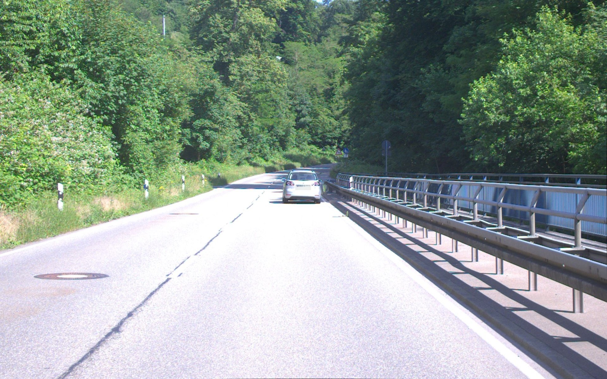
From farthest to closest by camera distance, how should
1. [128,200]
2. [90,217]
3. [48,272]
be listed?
[128,200] > [90,217] > [48,272]

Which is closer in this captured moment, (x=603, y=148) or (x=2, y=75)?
(x=603, y=148)

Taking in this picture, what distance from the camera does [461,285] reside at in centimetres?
1388

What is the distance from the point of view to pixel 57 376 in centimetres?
813

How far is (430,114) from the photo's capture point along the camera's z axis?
73.2m

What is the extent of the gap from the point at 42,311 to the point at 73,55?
104ft

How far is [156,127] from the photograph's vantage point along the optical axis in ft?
169

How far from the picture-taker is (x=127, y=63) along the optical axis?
44.4m

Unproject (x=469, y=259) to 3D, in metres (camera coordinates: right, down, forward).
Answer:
(2.69, 1.18, 17.40)

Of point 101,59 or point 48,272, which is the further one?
point 101,59

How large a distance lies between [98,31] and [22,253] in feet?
85.2

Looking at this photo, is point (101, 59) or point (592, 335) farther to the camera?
point (101, 59)

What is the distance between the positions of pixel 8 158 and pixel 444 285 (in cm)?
1672

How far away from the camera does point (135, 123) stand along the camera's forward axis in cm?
4697

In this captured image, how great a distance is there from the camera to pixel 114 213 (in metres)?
32.0

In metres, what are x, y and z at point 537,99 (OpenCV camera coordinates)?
(8.00, -2.90, 36.68)

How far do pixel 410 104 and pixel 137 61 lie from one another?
32.5 m

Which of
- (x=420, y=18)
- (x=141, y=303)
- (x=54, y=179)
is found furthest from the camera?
(x=420, y=18)

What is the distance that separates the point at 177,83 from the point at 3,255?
36.9m

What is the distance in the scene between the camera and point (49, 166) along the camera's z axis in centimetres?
3044

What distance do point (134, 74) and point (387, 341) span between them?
35.9 metres

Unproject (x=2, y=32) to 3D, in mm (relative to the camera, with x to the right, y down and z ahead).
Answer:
(-10912, -5579, 39530)

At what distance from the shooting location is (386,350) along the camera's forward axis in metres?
9.32
